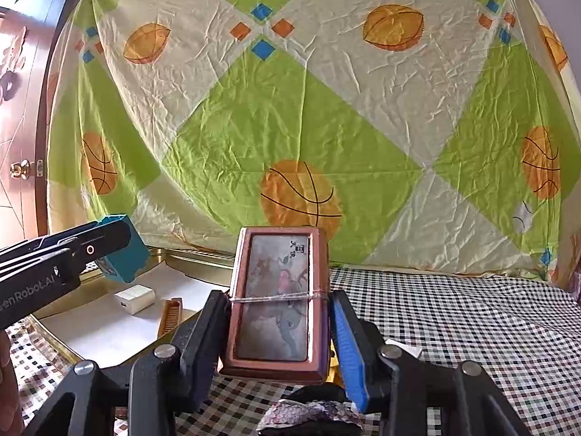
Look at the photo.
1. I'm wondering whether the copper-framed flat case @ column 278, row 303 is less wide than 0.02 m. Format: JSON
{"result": false}
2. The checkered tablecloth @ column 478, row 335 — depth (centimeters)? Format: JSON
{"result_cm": 27.9}
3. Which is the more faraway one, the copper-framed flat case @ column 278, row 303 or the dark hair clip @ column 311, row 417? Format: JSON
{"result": "dark hair clip"}
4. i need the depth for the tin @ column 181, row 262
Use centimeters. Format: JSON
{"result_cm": 46.2}
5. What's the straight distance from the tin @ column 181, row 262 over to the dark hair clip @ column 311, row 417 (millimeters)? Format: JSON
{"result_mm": 364}
